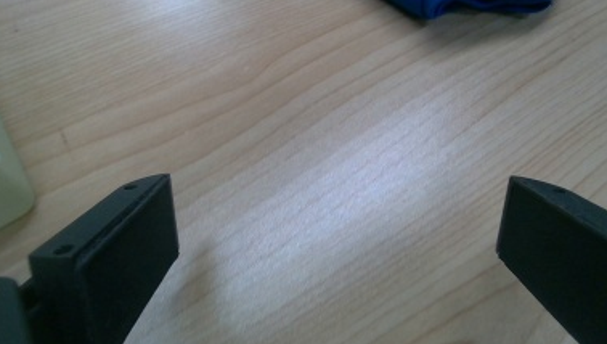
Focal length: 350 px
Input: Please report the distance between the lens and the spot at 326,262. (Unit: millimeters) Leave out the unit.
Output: 114
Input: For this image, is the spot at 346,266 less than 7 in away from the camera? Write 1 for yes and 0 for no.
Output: 1
